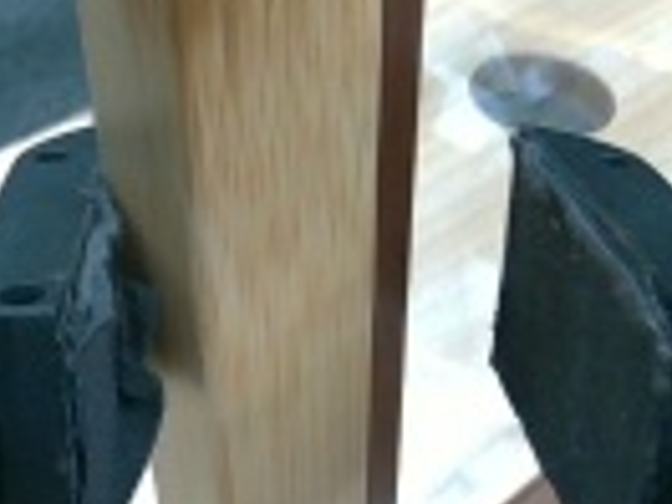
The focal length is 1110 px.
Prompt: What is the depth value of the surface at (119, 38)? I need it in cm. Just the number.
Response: 8.6

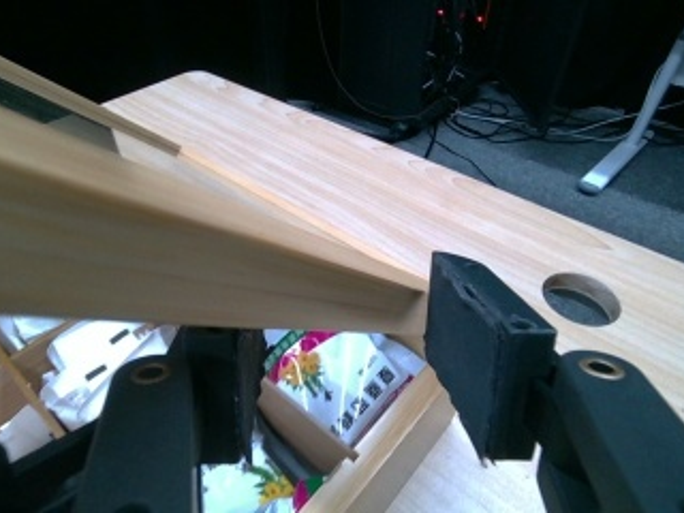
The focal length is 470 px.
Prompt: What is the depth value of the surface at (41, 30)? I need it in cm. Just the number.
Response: 111.7

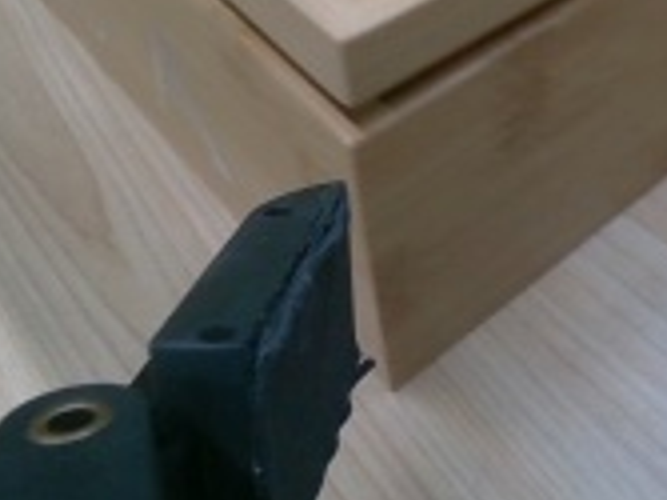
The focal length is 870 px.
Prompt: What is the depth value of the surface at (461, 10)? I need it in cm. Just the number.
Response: 10.9

